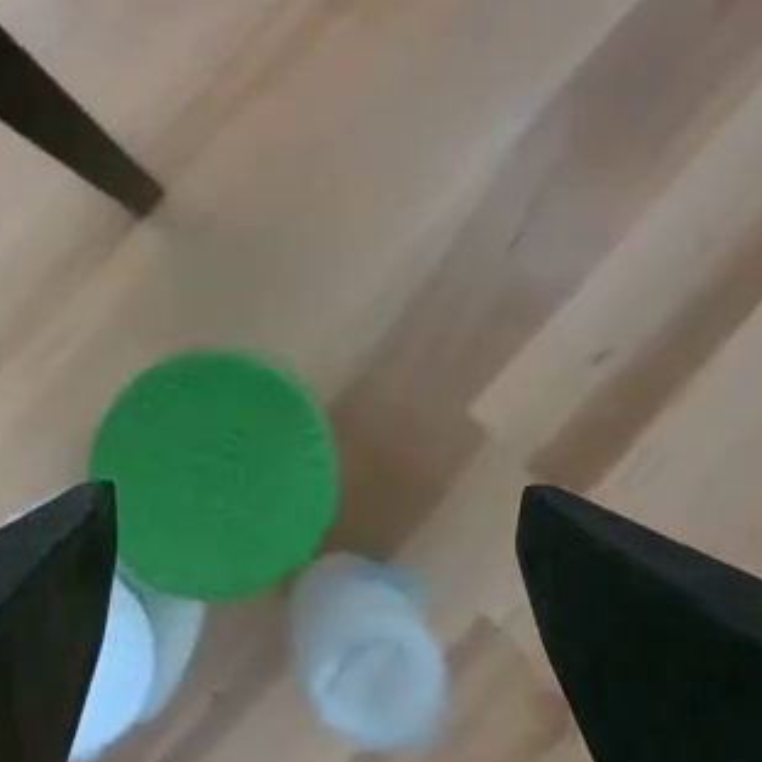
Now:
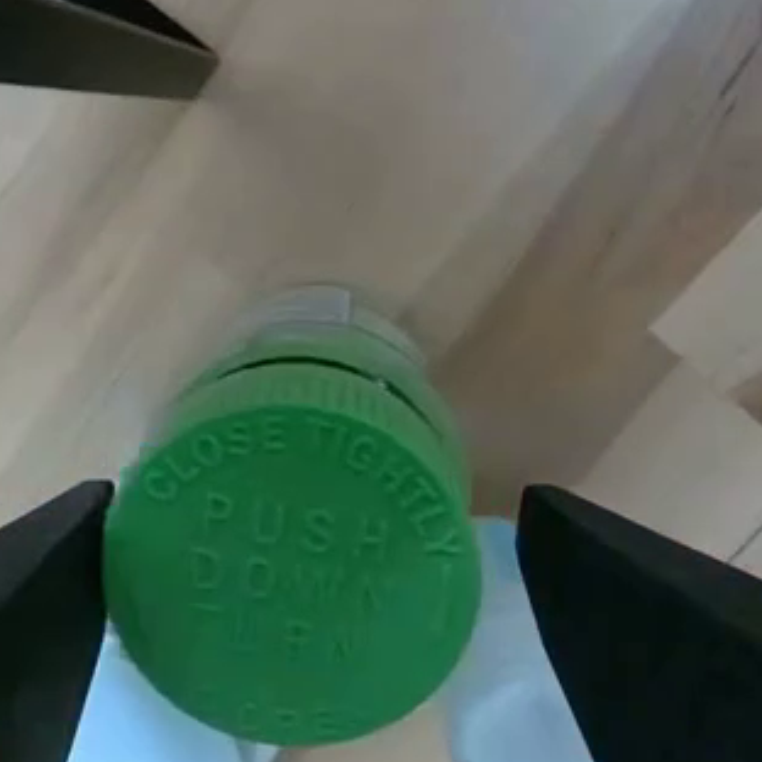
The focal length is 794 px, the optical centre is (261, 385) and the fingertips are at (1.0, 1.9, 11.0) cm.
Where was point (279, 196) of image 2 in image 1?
[200, 294]
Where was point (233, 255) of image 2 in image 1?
[158, 334]
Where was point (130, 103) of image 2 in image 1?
[95, 217]
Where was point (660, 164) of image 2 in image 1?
[470, 295]
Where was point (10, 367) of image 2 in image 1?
out of view
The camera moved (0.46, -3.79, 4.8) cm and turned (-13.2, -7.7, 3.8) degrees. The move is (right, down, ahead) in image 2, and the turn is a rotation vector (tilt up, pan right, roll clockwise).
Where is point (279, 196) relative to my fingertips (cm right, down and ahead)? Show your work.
Same point in image 1: (200, 294)
Lens distortion: small
Corrected for the turn = (200, 294) rotated by (13.2, 7.7, -3.8) degrees = (294, 101)
Parallax in y = 101 - 196 = -95 px
Pixels from centre = 101 - 385 = -284 px
Depth = (focal length · move down - pixels from centre · move ahead) / parallax = (794 · (-3.79) - (-284) · 4.8) / (-95) = (-3009.26 - (-1363.2)) / (-95) = -1646.06 / (-95) = 17.3 cm
Right of the camera = (x - centre x) · depth / focal length = (279 - 261) · 17.3 / 794 = 0.4 cm
Down from the camera = (y - centre y) · depth / focal length = (196 - 385) · 17.3 / 794 = -4.1 cm
Offset = (right, down, depth) - fingertips = (0.4, -4.1, 17.3) - (1.0, 1.9, 11.0) = (-0.6, -6.0, 6.3) cm
If I closed now, would that point be between the fingertips? no
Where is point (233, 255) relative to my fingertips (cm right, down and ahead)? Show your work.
Same point in image 1: (158, 334)
Lens distortion: small
Corrected for the turn = (158, 334) rotated by (13.2, 7.7, -3.8) degrees = (254, 149)
Parallax in y = 149 - 255 = -106 px
Pixels from centre = 149 - 385 = -236 px
Depth = (focal length · move down - pixels from centre · move ahead) / parallax = (794 · (-3.79) - (-236) · 4.8) / (-106) = (-3009.26 - (-1132.8)) / (-106) = -1876.46 / (-106) = 17.7 cm
Right of the camera = (x - centre x) · depth / focal length = (233 - 261) · 17.7 / 794 = -0.6 cm
Down from the camera = (y - centre y) · depth / focal length = (255 - 385) · 17.7 / 794 = -2.9 cm
Offset = (right, down, depth) - fingertips = (-0.6, -2.9, 17.7) - (1.0, 1.9, 11.0) = (-1.6, -4.8, 6.7) cm
If I closed now, would that point be between the fingertips? no
